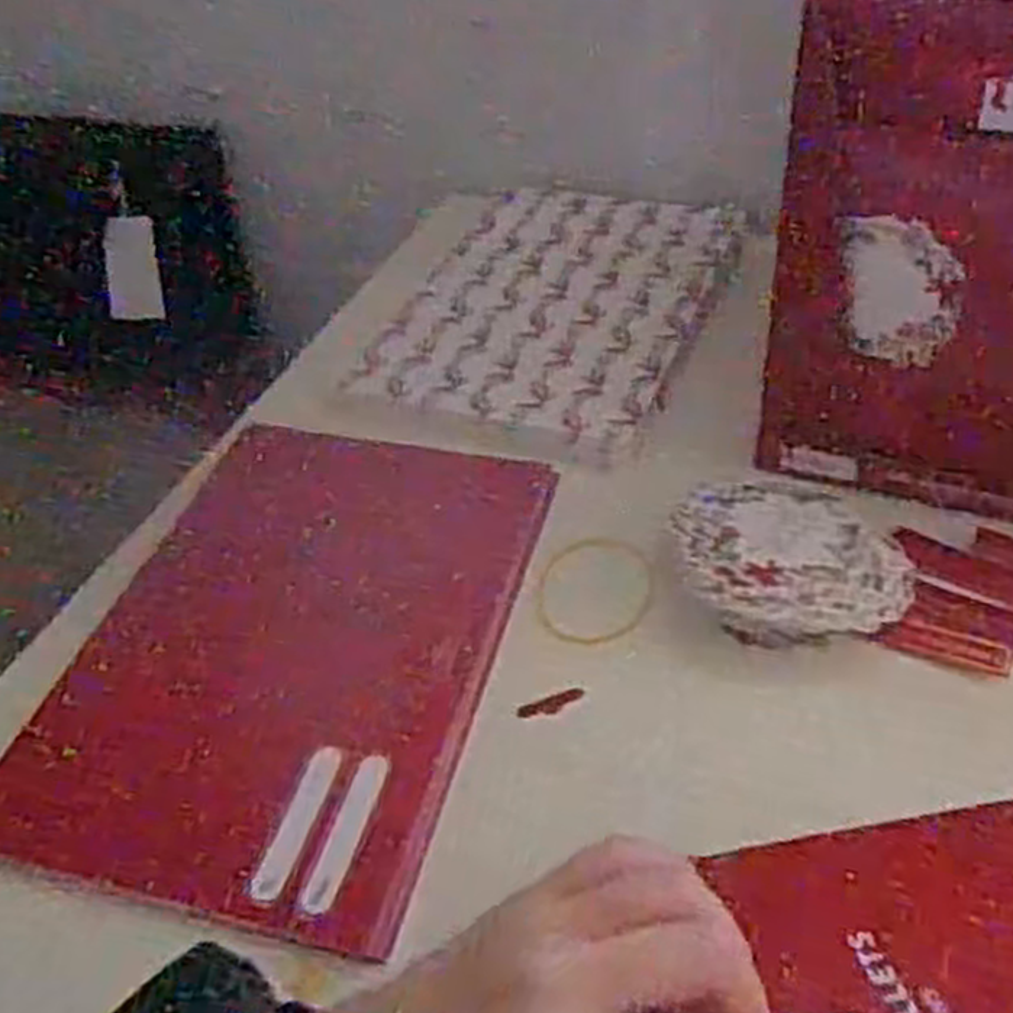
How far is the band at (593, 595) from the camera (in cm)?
51.7
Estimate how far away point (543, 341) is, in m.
0.699
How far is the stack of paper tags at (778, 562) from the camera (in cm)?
49.6
